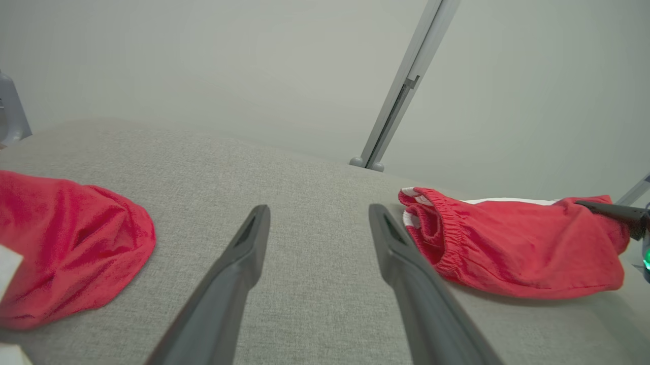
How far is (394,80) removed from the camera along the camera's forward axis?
0.638 m

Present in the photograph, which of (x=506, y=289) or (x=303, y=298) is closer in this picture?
(x=303, y=298)

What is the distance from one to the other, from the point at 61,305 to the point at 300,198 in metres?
0.212

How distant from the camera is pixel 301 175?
0.347 metres

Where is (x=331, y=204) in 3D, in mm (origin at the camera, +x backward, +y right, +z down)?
(-304, 9, 13)

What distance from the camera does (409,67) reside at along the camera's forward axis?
622mm

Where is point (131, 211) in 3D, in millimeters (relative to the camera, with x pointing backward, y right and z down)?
(-204, -160, 15)

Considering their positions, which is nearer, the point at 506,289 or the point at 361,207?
the point at 506,289

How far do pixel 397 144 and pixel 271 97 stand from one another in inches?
15.07

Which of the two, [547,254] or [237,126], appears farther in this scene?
[237,126]

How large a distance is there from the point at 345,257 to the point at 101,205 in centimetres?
19.4

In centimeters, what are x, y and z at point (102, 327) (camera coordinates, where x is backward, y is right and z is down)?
(-14.4, -13.3, 8.1)

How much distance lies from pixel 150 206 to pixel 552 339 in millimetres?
401

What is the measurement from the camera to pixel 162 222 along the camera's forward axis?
214 millimetres

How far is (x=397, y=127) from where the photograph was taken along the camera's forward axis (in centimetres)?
71.2

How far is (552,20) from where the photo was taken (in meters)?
0.559

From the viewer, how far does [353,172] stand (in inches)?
15.99

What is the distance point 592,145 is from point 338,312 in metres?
1.034

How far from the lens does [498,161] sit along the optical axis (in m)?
0.781

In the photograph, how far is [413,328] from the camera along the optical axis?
64 mm

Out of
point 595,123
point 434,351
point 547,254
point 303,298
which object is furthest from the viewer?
point 595,123

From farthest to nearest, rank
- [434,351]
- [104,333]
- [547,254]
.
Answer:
[547,254]
[104,333]
[434,351]

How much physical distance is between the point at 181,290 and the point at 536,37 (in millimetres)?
866
